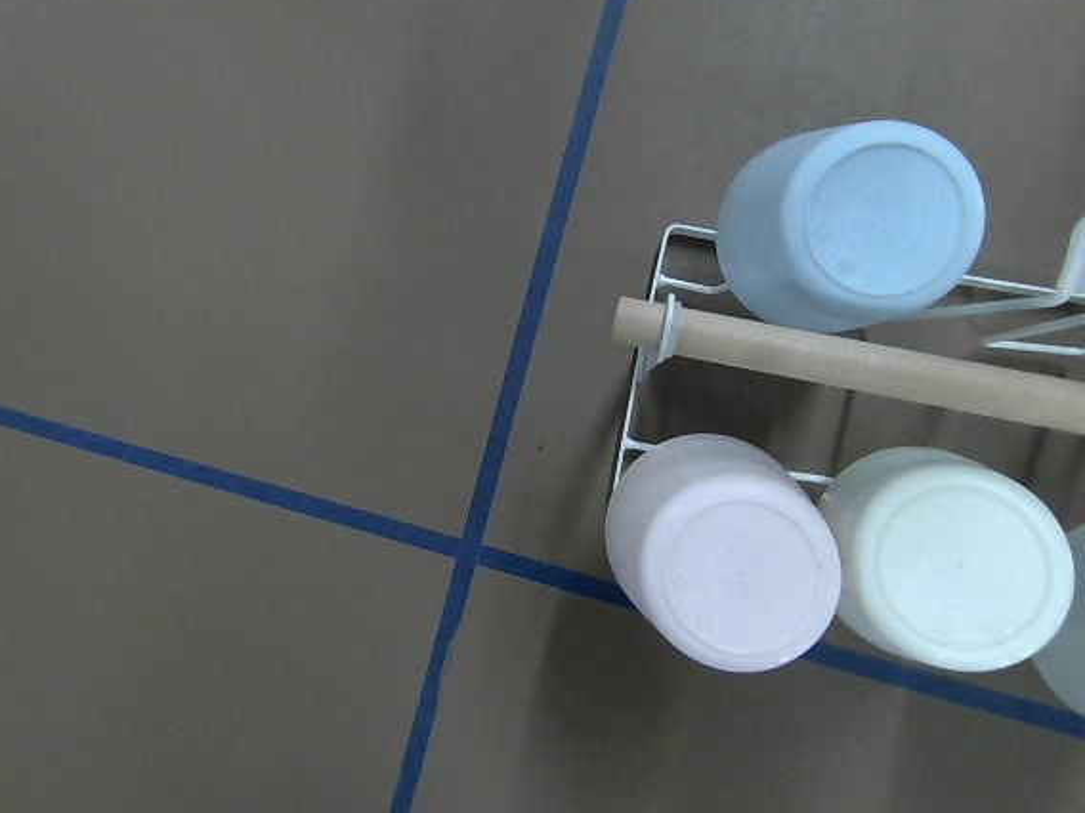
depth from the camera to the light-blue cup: 255 mm.
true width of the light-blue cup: 81 mm.
